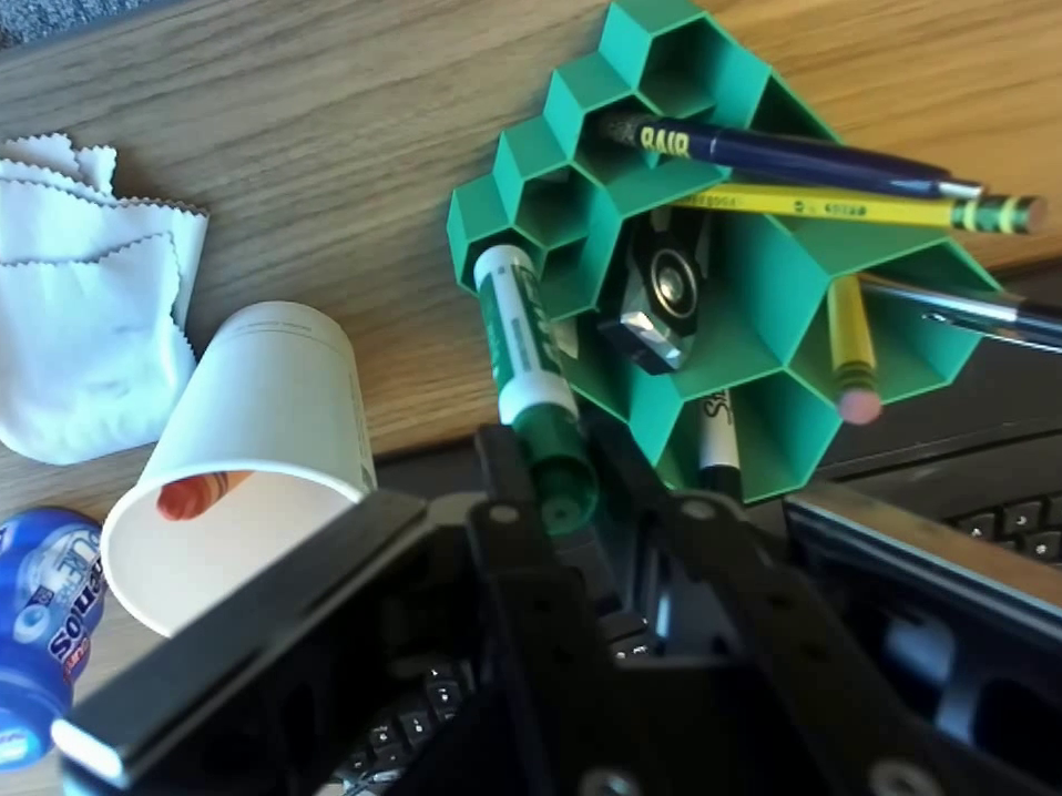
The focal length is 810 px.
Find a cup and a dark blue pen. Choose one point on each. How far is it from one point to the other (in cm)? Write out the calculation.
Cup: at (267, 417), depth ≈ 23.5 cm
Dark blue pen: at (795, 160), depth ≈ 19.2 cm
Gap across the image ≈ 14.6 cm
Depth gap = 23.5 − 19.2 = 4.3 cm
Total distance = √(gap across the image² + depth gap²) = √(14.6² + 4.3²) = 15.2 cm
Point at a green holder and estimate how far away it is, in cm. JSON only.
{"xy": [656, 57], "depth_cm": 23.7}
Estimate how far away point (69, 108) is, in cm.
26.1
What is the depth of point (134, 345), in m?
0.303
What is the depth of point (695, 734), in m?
0.084
